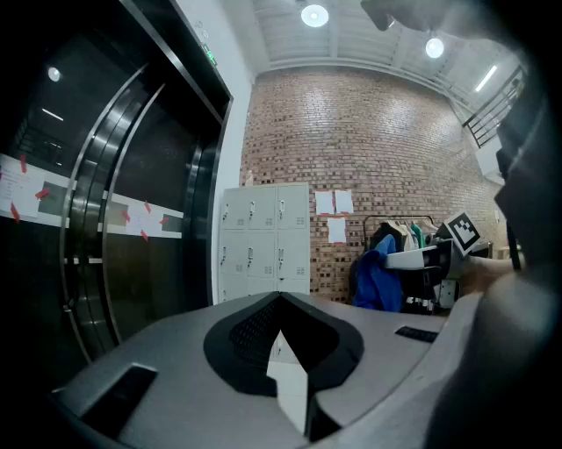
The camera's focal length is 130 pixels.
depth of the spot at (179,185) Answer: 106.0 cm
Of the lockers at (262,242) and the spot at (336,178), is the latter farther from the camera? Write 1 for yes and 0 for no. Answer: 1
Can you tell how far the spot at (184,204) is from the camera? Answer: 113.0 cm
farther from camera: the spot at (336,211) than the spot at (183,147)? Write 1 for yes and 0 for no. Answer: 1
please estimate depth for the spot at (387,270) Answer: 19.2 cm
